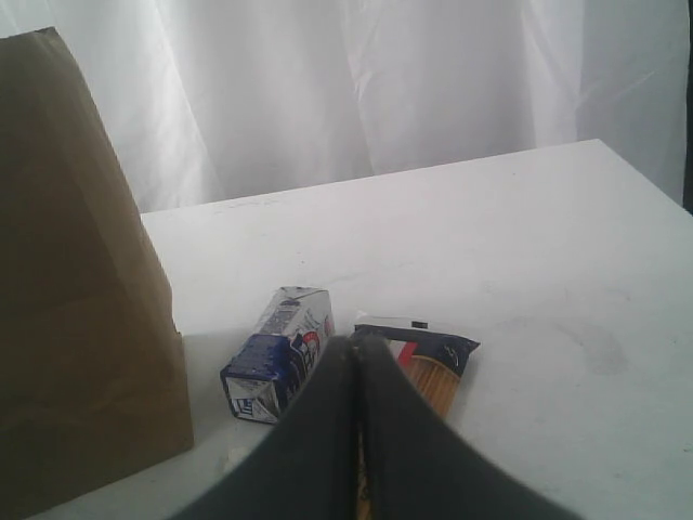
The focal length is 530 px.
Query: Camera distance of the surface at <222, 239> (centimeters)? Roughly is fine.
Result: 66 cm.
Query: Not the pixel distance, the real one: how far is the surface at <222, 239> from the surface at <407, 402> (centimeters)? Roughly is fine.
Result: 59 cm.
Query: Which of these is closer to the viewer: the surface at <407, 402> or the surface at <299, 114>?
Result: The surface at <407, 402>.
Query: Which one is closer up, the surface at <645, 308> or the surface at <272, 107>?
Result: The surface at <645, 308>.
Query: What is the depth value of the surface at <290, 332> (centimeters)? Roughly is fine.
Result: 37 cm.
